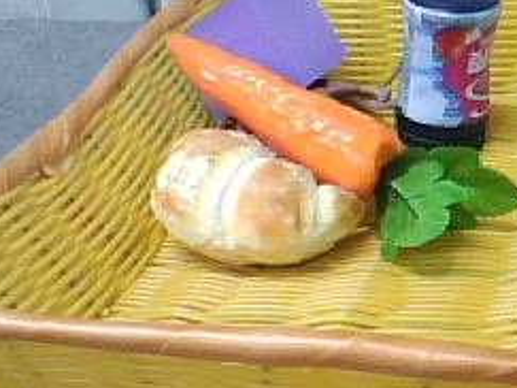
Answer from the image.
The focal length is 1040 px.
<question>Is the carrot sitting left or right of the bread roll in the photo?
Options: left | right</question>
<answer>right</answer>
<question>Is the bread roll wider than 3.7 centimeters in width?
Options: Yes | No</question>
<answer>Yes</answer>
